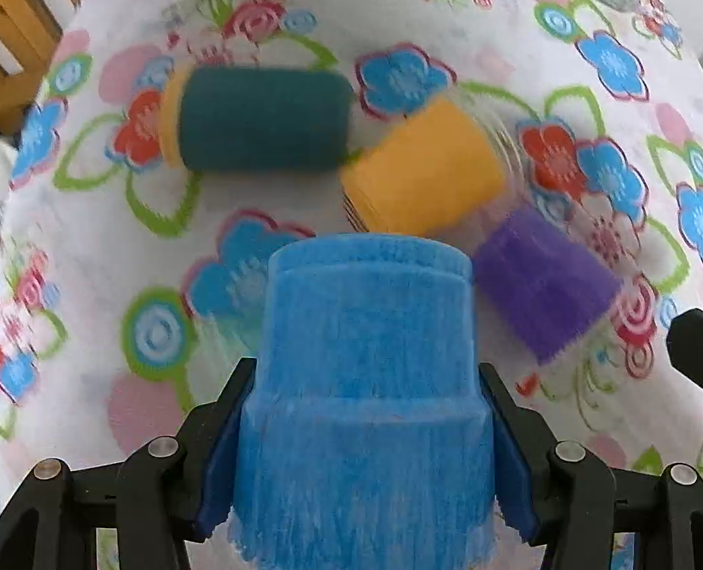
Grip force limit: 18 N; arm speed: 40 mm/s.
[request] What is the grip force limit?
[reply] The grip force limit is 18 N.
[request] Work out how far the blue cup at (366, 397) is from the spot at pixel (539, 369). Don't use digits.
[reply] Twenty centimetres.
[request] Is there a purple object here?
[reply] Yes, there is one.
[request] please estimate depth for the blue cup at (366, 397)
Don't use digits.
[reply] Eight centimetres.
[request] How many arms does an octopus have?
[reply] An octopus has eight arms.
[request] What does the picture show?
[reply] A black gripper holds a cup over a flowery cloth with a few more colourful cups lying on it.
